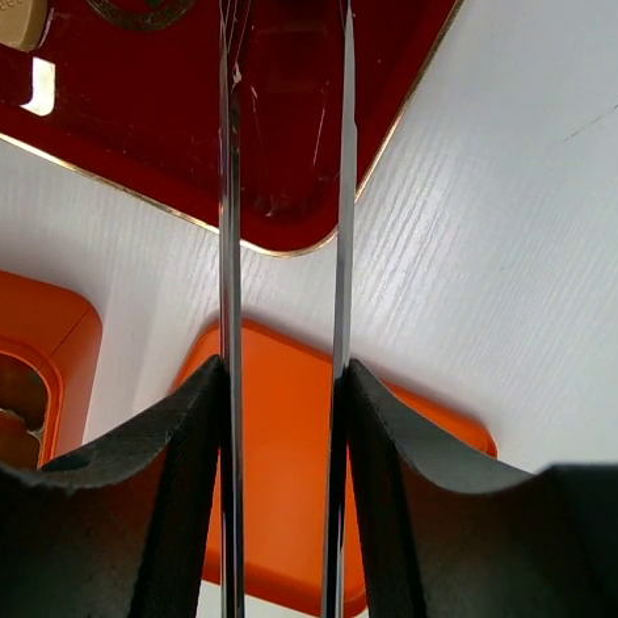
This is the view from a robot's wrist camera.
What is the current distance between the fingertips and the tray at pixel [280, 133] in cm?
11.8 cm
